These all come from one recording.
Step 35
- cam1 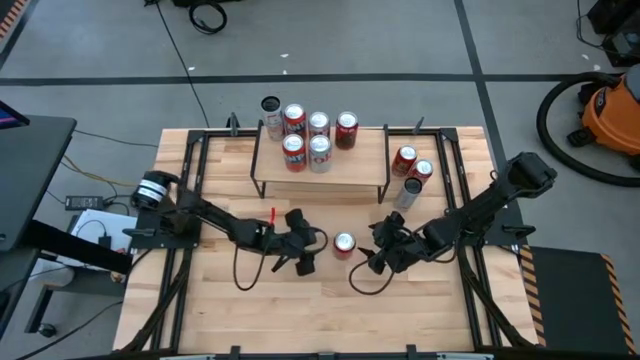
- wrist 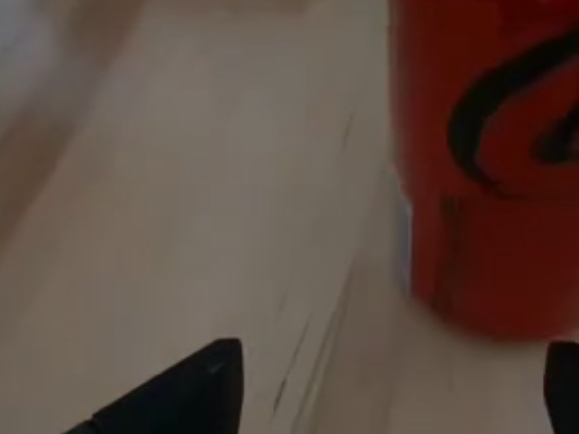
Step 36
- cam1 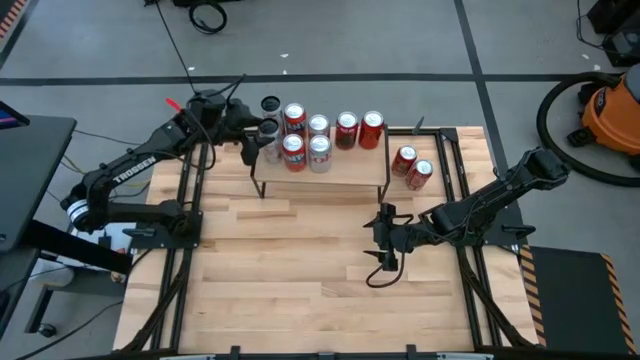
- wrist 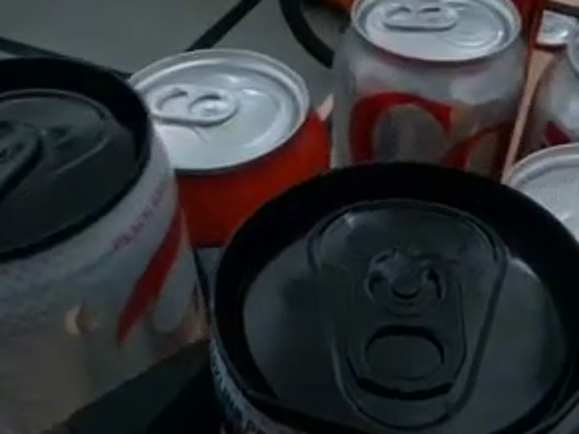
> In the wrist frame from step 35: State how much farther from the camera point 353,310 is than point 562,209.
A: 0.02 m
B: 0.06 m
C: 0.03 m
B: 0.06 m
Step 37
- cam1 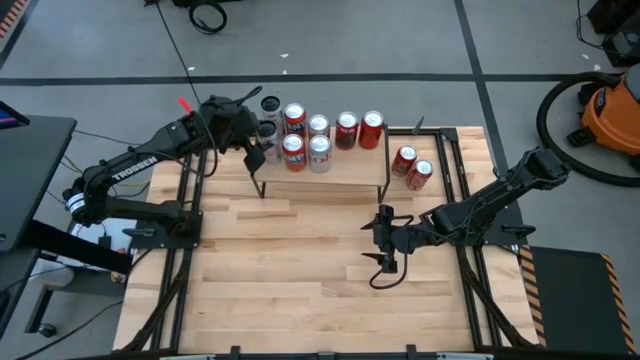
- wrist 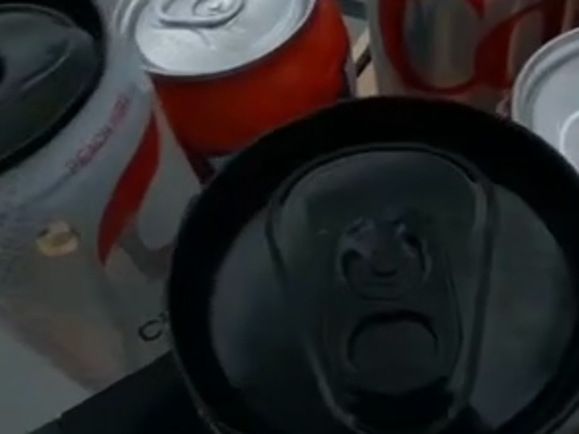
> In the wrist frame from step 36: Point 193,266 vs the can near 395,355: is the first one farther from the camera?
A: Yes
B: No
A: Yes
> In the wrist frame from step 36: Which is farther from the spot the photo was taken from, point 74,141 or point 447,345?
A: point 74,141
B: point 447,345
A: point 74,141
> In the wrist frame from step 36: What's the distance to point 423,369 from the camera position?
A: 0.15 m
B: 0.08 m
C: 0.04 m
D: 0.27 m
B: 0.08 m
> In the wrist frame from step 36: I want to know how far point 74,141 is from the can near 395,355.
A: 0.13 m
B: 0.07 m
B: 0.07 m
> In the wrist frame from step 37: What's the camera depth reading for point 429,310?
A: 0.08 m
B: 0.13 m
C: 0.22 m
A: 0.08 m
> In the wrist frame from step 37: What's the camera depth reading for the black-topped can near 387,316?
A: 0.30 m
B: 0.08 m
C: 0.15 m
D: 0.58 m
B: 0.08 m
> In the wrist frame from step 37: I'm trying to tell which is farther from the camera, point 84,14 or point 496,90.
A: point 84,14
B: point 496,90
B: point 496,90
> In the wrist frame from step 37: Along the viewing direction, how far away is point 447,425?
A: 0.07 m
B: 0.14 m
A: 0.07 m
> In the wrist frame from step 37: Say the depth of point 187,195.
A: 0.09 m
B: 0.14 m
B: 0.14 m
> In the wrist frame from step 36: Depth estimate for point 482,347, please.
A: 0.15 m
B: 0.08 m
B: 0.08 m
